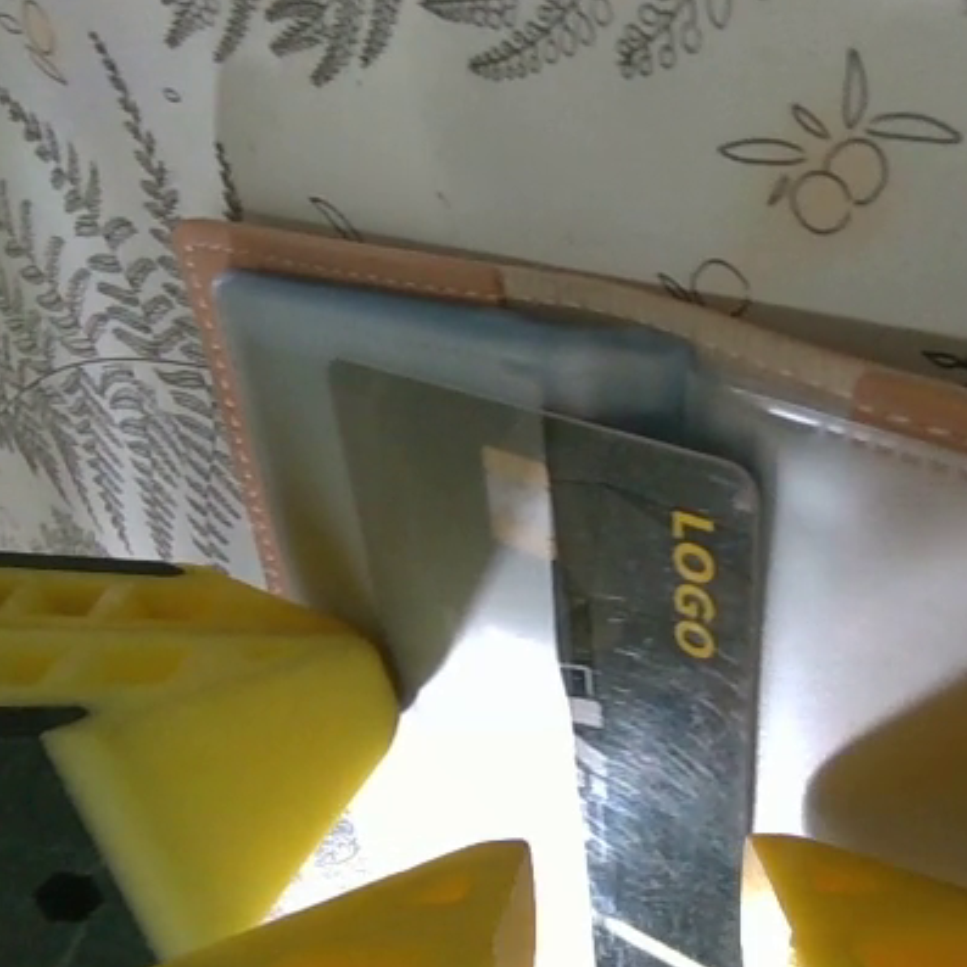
The end-effector-frame vertical offset from the gripper line to the dark credit card near (651,520) comes out to 1.3 in up.
The approach-axis offset between the TCP and the dark credit card near (651,520) is 0.4 in.
